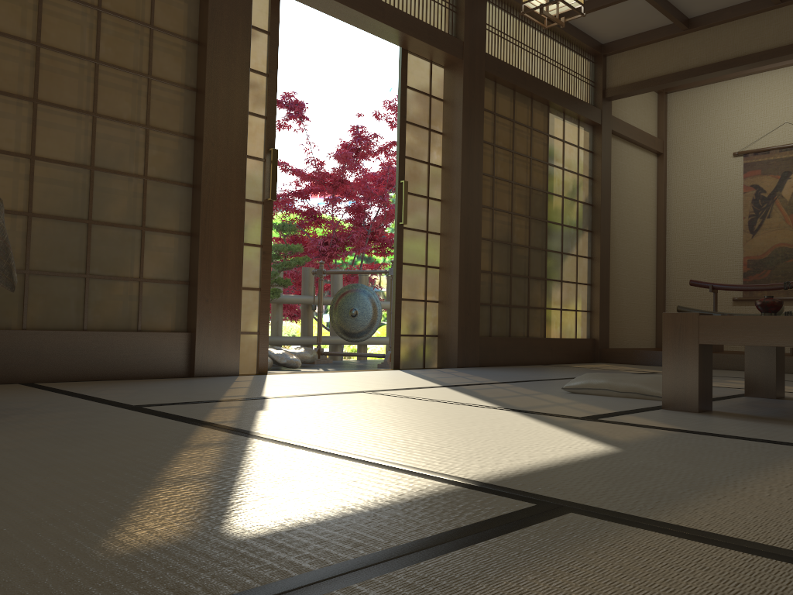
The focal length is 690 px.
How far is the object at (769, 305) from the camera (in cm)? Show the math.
Edge pixels: (754, 305), (783, 305)
Physical span: about 11.1 cm
Span in pixels = 783 - 754 = 29 px
Distance from the camera = focal length * physical span / span in pixels = 690 * 11.1 / 29 = 264.1 cm
